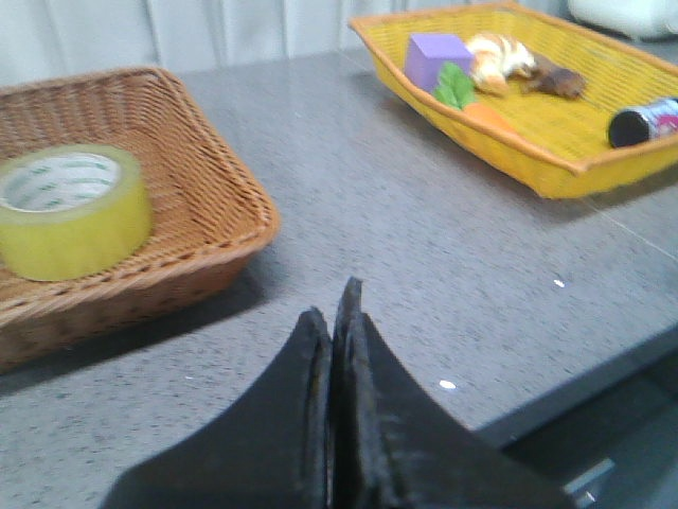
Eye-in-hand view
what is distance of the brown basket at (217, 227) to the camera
The brown basket at (217, 227) sits about 15.9in away.
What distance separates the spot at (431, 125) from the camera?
About 24.3in.
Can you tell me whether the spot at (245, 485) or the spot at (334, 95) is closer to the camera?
The spot at (245, 485) is closer to the camera.
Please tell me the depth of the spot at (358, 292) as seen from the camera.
About 4.9in from the camera.
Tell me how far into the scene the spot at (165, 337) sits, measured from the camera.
I'd estimate 13.6in.
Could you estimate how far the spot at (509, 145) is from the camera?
It's roughly 17.7in from the lens.
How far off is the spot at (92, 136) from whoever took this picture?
Roughly 21.5in.
